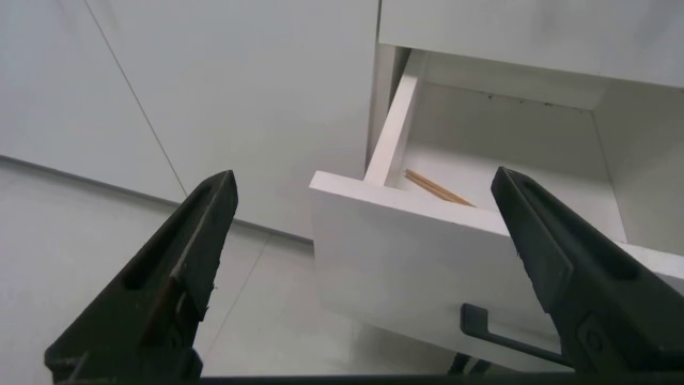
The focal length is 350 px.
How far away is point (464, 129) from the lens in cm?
55.3

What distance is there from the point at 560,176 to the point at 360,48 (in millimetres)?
341

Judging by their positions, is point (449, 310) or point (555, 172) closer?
point (449, 310)

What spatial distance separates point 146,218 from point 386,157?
2.826ft

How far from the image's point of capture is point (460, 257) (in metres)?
0.247

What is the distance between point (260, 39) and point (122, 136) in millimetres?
409

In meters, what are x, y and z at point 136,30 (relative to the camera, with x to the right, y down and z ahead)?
(-0.278, -0.225, 0.463)

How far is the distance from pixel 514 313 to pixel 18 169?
137.8 centimetres

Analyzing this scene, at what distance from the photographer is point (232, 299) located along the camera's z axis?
2.736ft

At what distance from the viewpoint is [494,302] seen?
28.2 centimetres

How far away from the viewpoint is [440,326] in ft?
1.143

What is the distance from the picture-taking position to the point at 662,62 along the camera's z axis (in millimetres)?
322

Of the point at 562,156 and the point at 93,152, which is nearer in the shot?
the point at 562,156

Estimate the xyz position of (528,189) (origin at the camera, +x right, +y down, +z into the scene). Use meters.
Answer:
(0.061, -0.002, 0.113)

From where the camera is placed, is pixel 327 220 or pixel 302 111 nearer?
pixel 327 220

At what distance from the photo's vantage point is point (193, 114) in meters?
0.555

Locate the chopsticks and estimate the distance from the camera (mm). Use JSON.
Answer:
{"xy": [438, 189], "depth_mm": 475}

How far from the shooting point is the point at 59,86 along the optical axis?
60.3 centimetres
